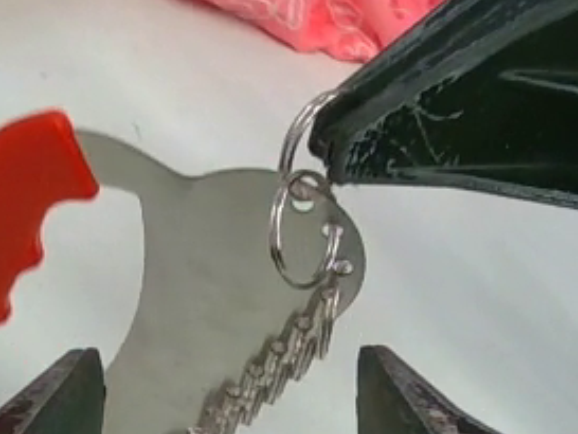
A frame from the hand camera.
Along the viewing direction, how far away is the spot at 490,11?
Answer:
That's 15.5 cm.
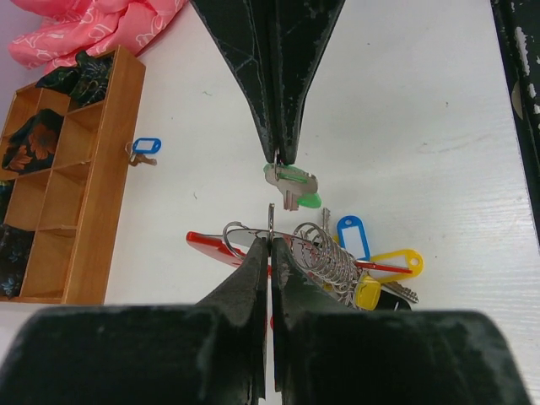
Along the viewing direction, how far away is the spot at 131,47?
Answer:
That's 47.9 cm.
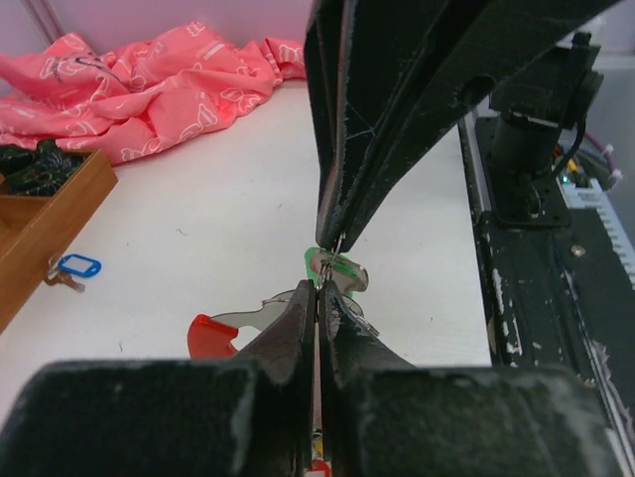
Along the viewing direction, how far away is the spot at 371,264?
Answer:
That's 37.1 cm.
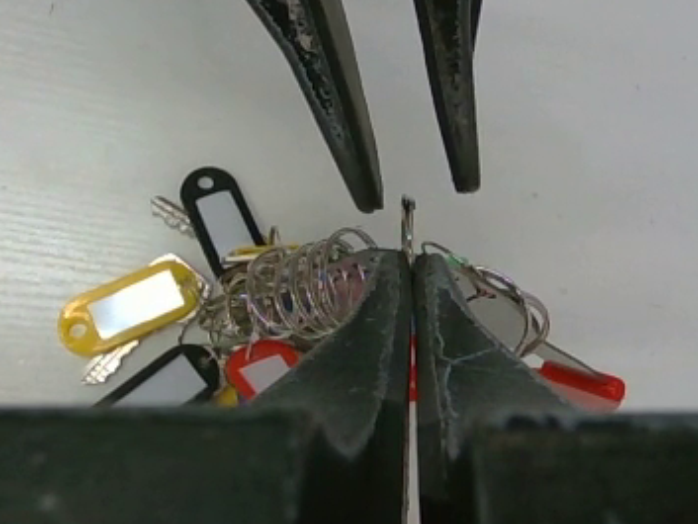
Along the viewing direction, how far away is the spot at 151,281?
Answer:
That's 28.5 cm.
